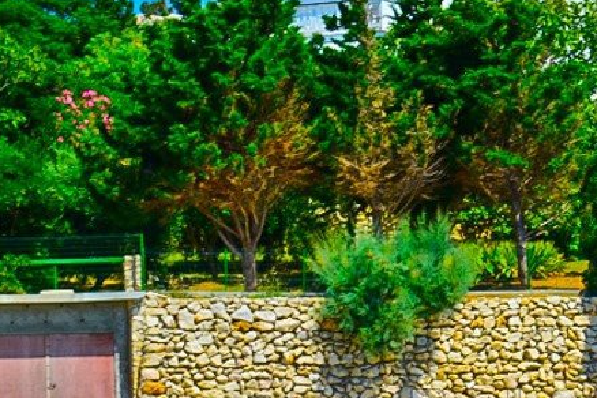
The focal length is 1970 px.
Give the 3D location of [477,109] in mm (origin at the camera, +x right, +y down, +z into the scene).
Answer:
(3658, -1822, 40170)

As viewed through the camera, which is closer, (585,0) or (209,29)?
(209,29)

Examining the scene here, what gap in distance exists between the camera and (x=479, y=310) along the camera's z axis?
37.8 meters

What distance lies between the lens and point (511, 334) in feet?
124

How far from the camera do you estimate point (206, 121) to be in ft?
127

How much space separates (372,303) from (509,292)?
3222 millimetres

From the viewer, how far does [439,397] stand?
37.4 meters

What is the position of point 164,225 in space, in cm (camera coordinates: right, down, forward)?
(-279, 55, 4105)

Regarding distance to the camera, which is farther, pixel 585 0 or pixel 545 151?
pixel 585 0

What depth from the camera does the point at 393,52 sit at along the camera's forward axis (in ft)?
139

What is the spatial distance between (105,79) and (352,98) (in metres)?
7.71

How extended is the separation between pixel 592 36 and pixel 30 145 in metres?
14.0

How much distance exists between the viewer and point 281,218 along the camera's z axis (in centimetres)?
4263

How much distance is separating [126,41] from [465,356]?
16681 mm

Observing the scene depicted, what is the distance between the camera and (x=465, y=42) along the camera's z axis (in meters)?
41.0

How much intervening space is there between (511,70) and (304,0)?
15.5m

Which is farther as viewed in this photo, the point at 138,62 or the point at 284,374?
the point at 138,62

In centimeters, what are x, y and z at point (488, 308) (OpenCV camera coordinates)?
(366, 211, 3788)

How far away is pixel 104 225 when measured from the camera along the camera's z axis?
4110cm

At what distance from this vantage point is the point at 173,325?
1464 inches

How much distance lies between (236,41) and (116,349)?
21.7 feet
